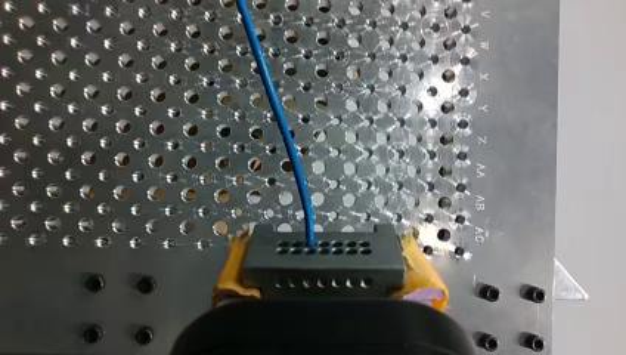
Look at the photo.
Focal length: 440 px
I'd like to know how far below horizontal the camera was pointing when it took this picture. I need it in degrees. 86
